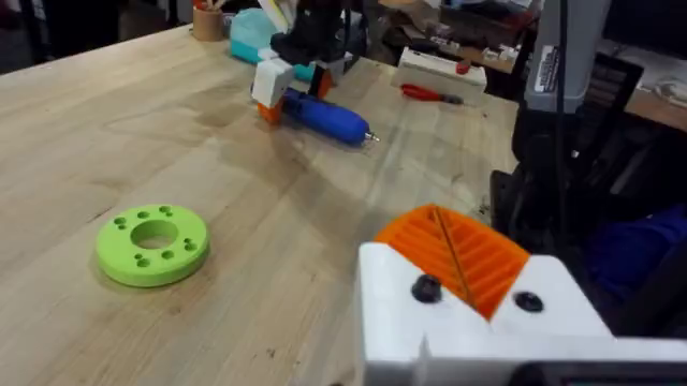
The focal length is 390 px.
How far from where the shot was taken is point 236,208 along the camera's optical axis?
399mm

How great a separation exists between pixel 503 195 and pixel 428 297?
44.2cm

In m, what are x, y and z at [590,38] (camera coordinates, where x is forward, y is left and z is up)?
(0.365, -0.234, 0.148)

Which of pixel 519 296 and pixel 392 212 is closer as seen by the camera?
pixel 519 296

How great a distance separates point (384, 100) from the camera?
2.358 feet

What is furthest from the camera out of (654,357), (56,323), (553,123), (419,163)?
(419,163)

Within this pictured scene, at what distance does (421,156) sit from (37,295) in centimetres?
46.3

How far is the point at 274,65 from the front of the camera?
0.498m

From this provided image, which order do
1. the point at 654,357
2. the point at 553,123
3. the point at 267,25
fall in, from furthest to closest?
the point at 267,25 → the point at 553,123 → the point at 654,357

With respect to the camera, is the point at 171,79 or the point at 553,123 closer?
the point at 553,123

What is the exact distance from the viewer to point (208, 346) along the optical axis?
0.925ft

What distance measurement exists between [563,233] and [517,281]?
1.251ft

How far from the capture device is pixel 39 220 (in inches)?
13.34

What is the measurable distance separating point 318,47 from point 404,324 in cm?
47.9

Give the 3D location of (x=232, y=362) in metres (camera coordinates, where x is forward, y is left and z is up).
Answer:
(0.275, 0.076, -0.117)

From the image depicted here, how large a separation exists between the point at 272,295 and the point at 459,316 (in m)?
0.267

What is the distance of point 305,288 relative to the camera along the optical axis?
0.337m

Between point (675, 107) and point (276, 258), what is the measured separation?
1.718 metres

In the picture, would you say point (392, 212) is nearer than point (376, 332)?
No

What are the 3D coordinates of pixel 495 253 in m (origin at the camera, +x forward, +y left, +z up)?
(0.107, -0.042, -0.015)

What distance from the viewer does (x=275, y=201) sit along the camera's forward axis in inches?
16.54

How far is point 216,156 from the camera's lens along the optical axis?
18.25 inches

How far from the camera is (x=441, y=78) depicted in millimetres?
772
